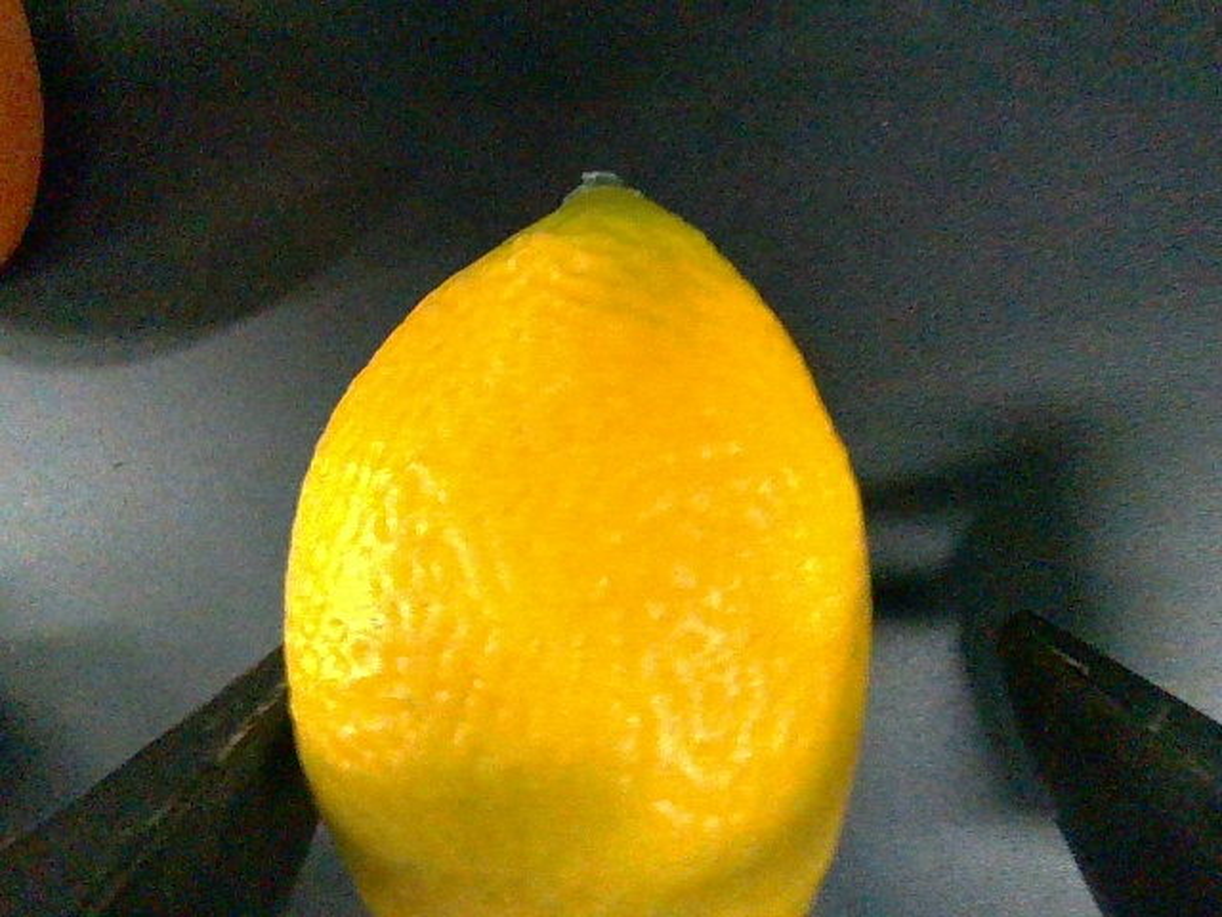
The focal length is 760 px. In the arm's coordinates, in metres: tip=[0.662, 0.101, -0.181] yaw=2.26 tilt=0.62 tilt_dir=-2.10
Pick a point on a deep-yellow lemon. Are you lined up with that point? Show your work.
Deep-yellow lemon: at (583, 575)
Spot straight below the gripper: (670, 638)
Offset right in the image: about -0.001 m
Offset up in the image: about 0.011 m
Image right, in the arm's axes = (cos(yaw), sin(yaw)) = (cos(2.26), sin(2.26)) = (-0.636, 0.772)
Image up, in the arm's axes = (-sin(yaw), cos(yaw)) = (-0.772, -0.636)
Move = offset right * image right + offset up * image up = -0.001 * (-0.636, 0.772) + 0.011 * (-0.772, -0.636) = (-0.008, -0.008) m
New position = tip + move = (0.662, 0.101) + (-0.008, -0.008) = (0.654, 0.093) m
Distance to move = sqrt((-0.008)^2 + (-0.008)^2) = 0.011 m
Lined up (within 0.02 m)? 0.011 < 0.02, so yes
